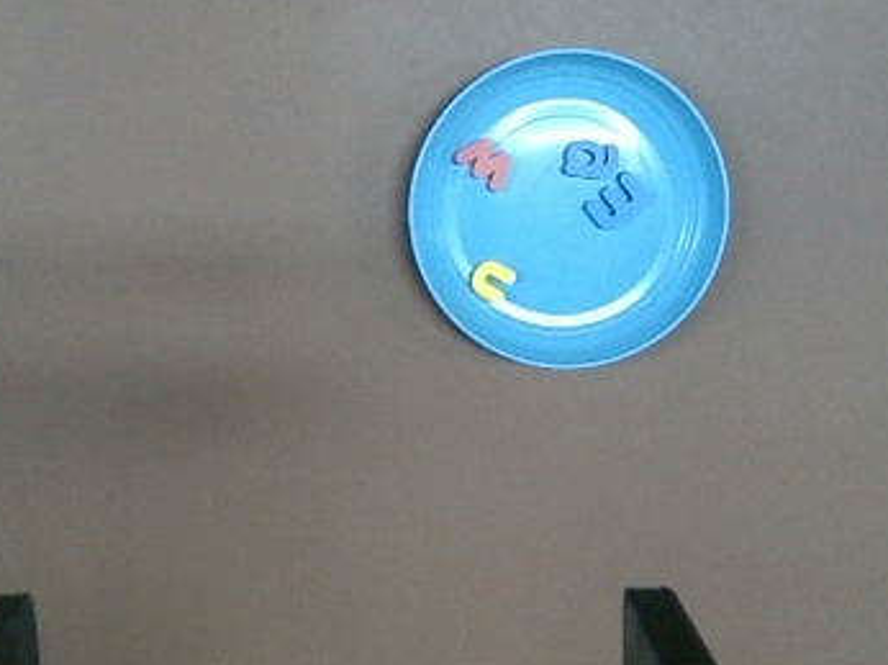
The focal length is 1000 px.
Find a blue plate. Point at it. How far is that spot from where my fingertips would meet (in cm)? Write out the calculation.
Where the fingertips would meet: pixel (332, 604), depth ≈ 16.4 cm
Blue plate: pixel (573, 181), depth ≈ 62.4 cm
Ahead = object depth - fingertip depth = 62.4 - 16.4 = 46.0 cm
Right of the fingertips ≈ 12.1 cm
Down from the fingertips ≈ -9.9 cm
Distance = √(ahead² + right² + down²) = √(46.0² + 12.1² + (-9.9)²) = 48.6 cm
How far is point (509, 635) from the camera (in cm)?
66.8
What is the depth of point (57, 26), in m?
0.614
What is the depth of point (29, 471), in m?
0.650
